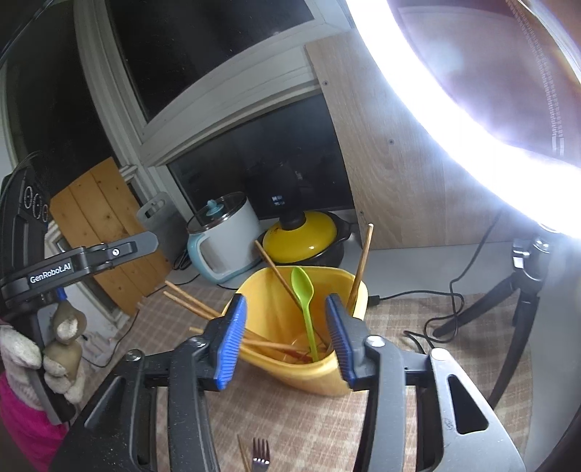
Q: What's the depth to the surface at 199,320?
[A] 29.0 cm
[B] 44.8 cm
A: [B]
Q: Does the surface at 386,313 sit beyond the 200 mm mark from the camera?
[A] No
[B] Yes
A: [B]
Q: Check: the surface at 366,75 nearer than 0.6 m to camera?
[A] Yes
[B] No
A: [A]
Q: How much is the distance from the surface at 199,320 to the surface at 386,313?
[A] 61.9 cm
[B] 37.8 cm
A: [B]
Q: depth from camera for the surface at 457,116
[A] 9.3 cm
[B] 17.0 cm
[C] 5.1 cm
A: [A]
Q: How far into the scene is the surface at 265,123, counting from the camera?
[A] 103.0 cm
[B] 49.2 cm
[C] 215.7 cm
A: [B]
